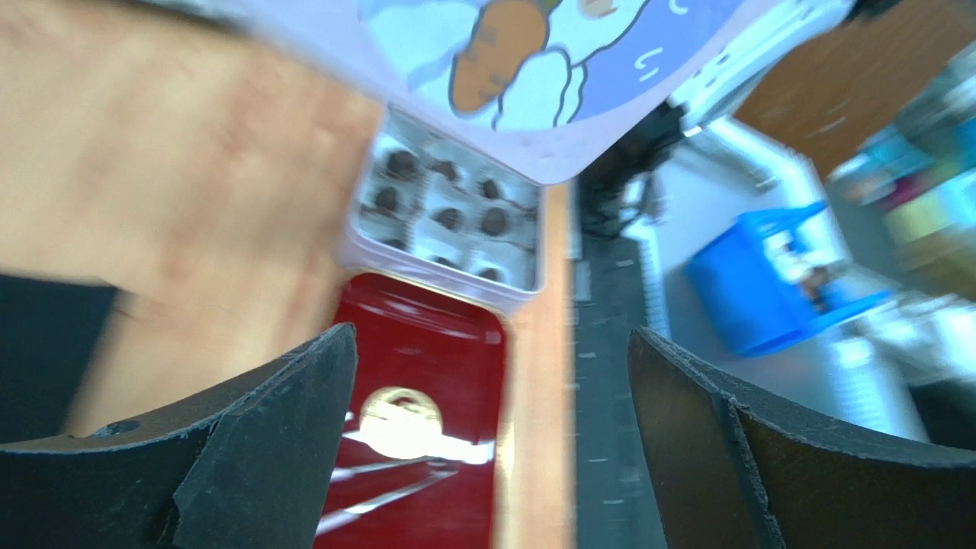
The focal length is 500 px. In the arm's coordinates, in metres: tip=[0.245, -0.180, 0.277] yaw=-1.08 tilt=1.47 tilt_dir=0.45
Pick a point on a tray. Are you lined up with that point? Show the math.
Tray: at (459, 344)
Where the gripper would land, going straight down: (346, 494)
Error right in the image ≈ 0.079 m
Error up in the image ≈ 0.136 m
Image right, in the arm's axes = (cos(yaw), sin(yaw)) = (cos(-1.08), sin(-1.08)) = (0.471, -0.882)
Image up, in the arm's axes = (-sin(yaw), cos(yaw)) = (0.882, 0.471)
Move = error right × image right + error up × image up = 0.079 × (0.471, -0.882) + 0.136 × (0.882, 0.471) = (0.157, -0.006) m
New position = tip + move = (0.245, -0.180) + (0.157, -0.006) = (0.402, -0.186) m
Length of the move = √(0.157² + (-0.006)²) = 0.157 m
Lined up (within 0.02 m)? 0.157 ≥ 0.02, so no
